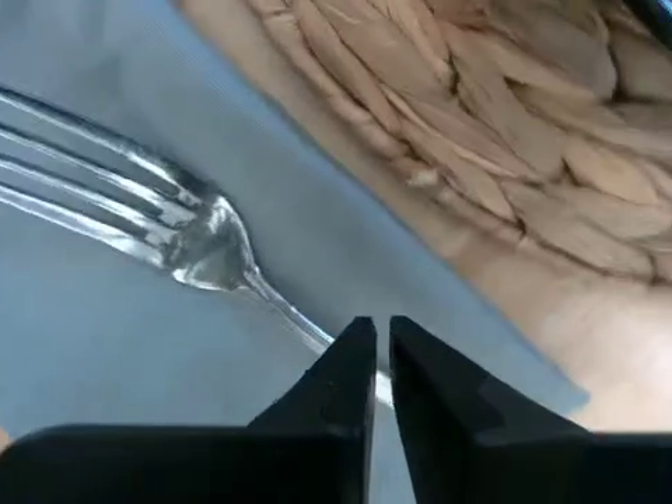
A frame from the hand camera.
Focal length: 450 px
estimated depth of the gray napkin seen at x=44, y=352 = 13.7 cm.
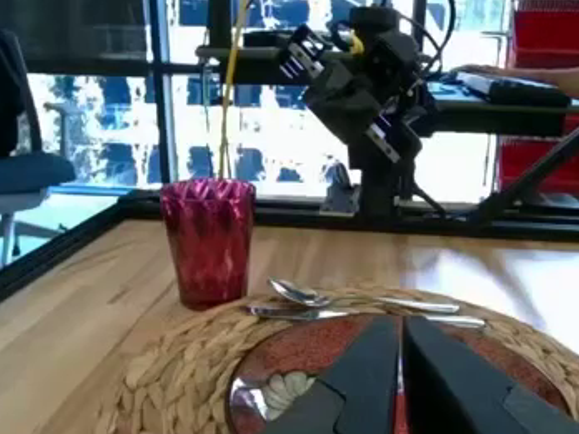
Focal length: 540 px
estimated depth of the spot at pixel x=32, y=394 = 40.9 cm.
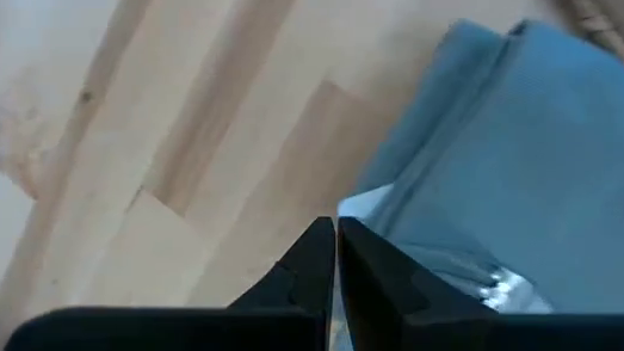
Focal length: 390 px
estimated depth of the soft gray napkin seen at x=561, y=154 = 11.1 cm.
